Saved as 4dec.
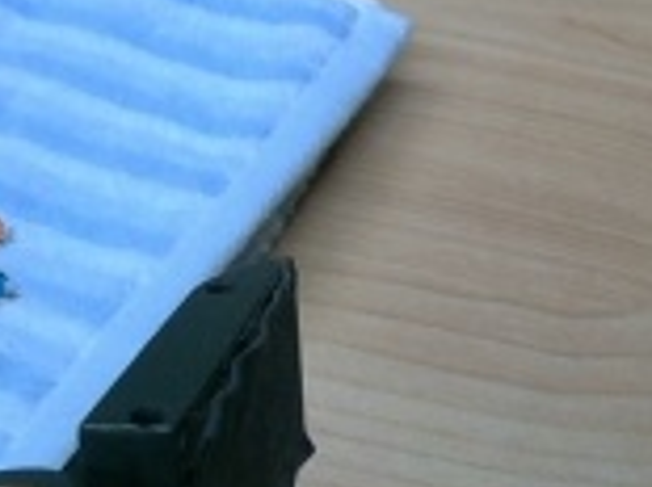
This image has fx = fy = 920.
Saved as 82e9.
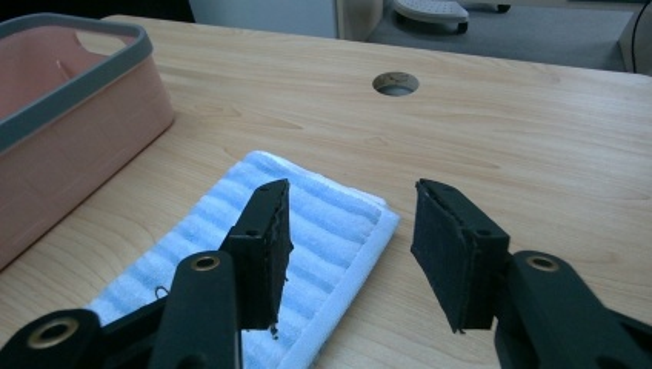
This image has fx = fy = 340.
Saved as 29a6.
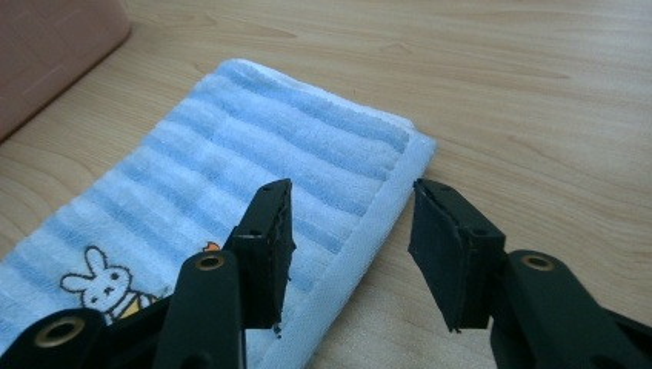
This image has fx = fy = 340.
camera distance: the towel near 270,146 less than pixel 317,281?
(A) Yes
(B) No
B
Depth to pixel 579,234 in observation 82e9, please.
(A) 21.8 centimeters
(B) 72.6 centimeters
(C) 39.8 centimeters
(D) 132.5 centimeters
A
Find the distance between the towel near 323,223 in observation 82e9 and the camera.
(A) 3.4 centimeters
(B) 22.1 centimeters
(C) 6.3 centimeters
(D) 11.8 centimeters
B
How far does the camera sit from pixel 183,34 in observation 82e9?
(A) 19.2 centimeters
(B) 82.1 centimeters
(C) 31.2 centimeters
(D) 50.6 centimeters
D
